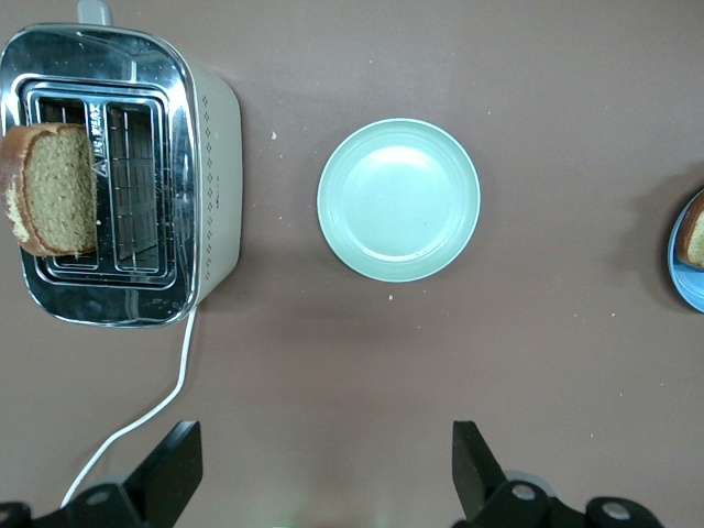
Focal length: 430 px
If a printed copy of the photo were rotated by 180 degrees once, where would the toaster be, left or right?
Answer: Right.
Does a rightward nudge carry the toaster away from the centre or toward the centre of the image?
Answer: Toward the centre.
